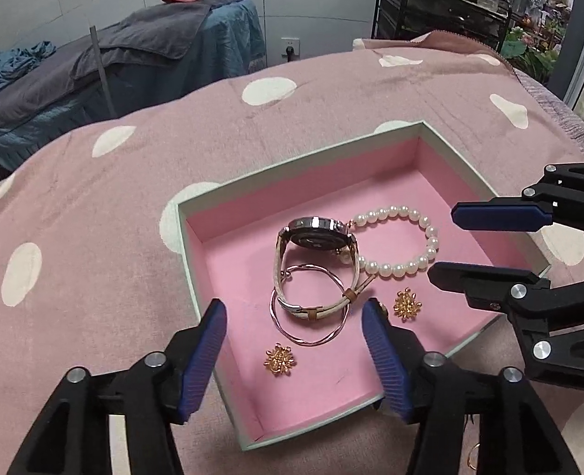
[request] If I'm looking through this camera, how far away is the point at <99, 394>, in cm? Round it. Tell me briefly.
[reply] The distance from the camera to the point at <99, 394> is 6 centimeters.
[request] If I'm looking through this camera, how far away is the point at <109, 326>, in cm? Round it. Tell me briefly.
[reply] The distance from the camera to the point at <109, 326> is 17 centimeters.
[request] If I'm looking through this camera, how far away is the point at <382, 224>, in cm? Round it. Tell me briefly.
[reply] The distance from the camera to the point at <382, 224> is 21 centimeters.
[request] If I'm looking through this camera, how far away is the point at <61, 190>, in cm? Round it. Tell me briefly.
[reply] The distance from the camera to the point at <61, 190> is 24 centimeters.
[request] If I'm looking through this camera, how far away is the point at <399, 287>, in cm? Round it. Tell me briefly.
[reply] The distance from the camera to the point at <399, 287> is 18 centimeters.
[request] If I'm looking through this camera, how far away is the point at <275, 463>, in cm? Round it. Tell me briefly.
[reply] The distance from the camera to the point at <275, 463> is 13 centimeters.
